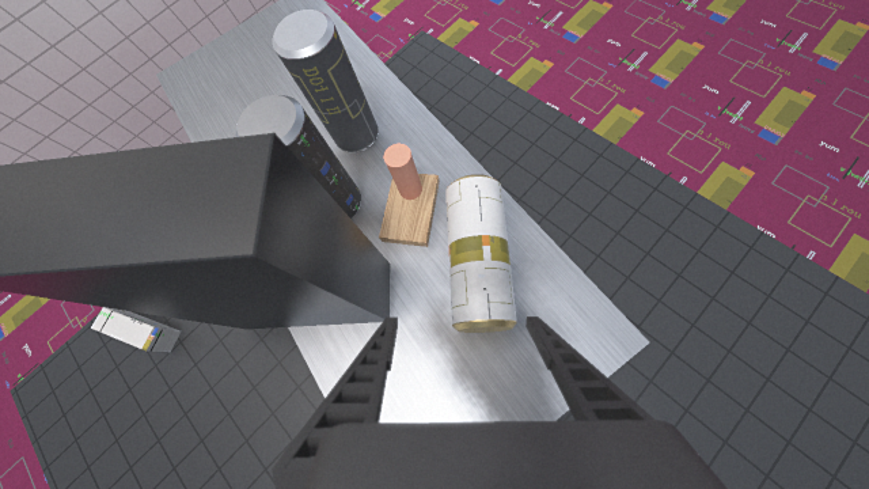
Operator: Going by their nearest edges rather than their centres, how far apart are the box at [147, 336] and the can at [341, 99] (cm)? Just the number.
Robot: 25.1
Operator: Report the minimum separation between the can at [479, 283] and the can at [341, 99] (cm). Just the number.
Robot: 11.8
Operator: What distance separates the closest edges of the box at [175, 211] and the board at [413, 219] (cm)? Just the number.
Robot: 2.2
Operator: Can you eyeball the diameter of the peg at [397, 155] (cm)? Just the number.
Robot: 2.4
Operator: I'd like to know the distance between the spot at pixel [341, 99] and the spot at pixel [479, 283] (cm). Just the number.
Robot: 21.1
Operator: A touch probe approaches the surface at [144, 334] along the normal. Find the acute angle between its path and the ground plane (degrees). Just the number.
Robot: 89
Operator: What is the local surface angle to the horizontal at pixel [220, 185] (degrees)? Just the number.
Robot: 0
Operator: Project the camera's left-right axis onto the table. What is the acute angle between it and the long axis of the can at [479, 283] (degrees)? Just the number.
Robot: 88
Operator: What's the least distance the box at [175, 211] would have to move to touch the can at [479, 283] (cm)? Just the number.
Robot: 6.1
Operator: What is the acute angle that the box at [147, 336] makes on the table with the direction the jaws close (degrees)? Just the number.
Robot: 18
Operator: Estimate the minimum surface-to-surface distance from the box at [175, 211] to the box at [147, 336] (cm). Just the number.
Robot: 7.1
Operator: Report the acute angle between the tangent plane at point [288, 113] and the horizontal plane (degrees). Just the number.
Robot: 1
